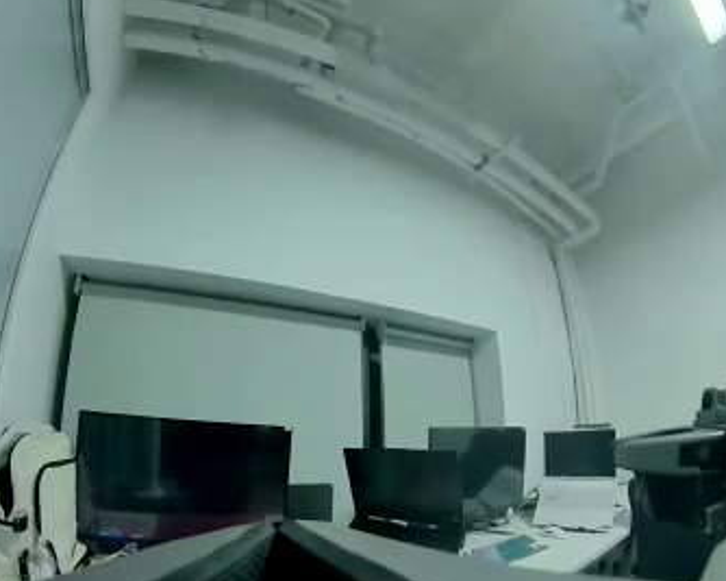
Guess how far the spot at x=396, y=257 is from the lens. 175.0 cm
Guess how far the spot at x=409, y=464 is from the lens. 85.7 cm
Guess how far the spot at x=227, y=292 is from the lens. 129.4 cm
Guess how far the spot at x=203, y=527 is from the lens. 67.1 cm
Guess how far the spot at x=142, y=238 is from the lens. 106.8 cm
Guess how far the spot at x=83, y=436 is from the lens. 58.9 cm
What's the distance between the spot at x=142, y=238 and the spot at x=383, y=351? 125.2 cm
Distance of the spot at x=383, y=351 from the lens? 172.0 cm
